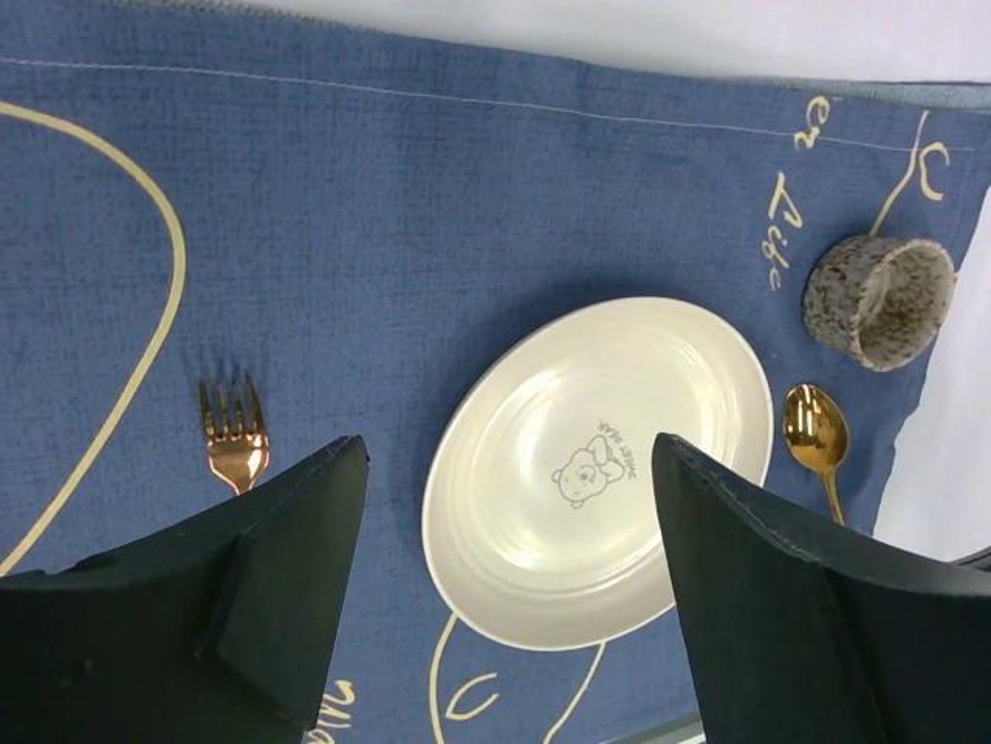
The speckled cup is roughly 7.8 centimeters across.
The camera is separated from the gold spoon by 36.7 centimeters.
The camera is separated from the speckled cup by 35.1 centimeters.
